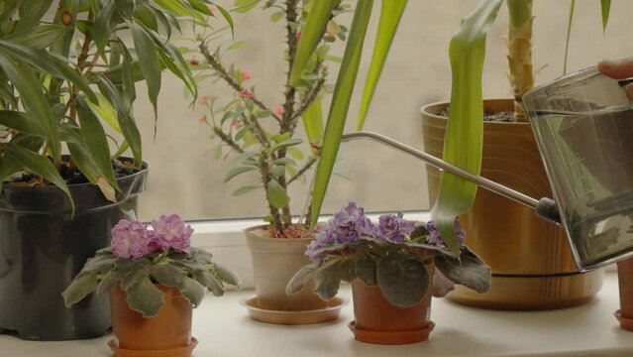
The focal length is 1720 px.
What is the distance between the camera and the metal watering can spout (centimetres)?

About 196 centimetres.

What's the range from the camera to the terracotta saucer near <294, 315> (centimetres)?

That's 207 centimetres.

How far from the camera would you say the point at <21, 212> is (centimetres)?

Close to 193 centimetres.

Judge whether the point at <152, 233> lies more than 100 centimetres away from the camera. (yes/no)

yes

